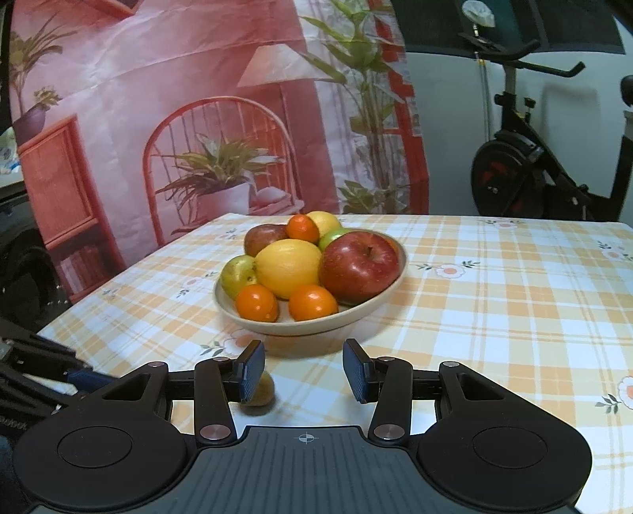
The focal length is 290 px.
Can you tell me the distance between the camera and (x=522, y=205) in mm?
986

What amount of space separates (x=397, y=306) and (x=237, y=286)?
0.487 feet

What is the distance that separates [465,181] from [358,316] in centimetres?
149.7

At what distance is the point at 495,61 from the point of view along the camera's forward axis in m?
0.68

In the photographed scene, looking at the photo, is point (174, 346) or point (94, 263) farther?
point (94, 263)

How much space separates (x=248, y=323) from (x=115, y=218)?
0.63 metres

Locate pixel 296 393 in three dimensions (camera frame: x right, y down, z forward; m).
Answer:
(-0.004, 0.078, 0.186)

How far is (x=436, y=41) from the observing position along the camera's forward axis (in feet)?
3.69

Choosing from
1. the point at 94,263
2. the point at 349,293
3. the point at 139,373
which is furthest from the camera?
the point at 94,263

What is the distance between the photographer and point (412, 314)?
23.3 centimetres

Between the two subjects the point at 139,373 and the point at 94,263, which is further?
the point at 94,263

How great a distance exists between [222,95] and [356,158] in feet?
1.46

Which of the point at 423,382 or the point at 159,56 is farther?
the point at 159,56

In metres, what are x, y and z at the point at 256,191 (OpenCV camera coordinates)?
(-0.126, -0.231, 0.776)

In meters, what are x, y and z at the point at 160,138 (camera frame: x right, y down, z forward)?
(-0.356, -0.347, 0.621)

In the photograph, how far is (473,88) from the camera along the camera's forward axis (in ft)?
3.76

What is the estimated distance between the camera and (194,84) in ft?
1.96

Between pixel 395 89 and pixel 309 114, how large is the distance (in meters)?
0.34

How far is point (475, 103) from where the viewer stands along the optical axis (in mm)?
1179

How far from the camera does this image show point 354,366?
0.11 m

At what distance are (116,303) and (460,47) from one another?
1.93 meters

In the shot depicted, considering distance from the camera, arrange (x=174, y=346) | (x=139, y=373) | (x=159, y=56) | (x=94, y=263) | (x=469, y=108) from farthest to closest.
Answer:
(x=469, y=108) → (x=94, y=263) → (x=159, y=56) → (x=174, y=346) → (x=139, y=373)

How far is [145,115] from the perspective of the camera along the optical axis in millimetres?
581
